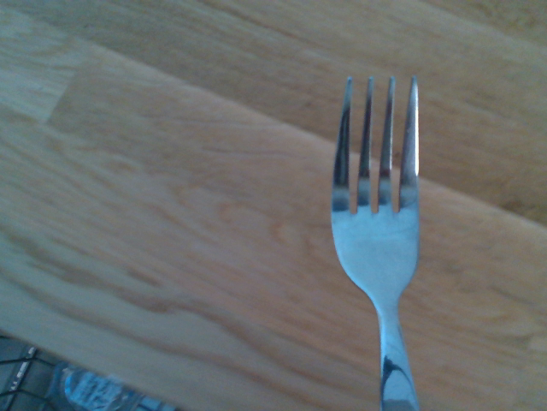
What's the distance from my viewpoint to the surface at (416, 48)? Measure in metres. Maybe 0.279 m.
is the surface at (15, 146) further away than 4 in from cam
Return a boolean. true
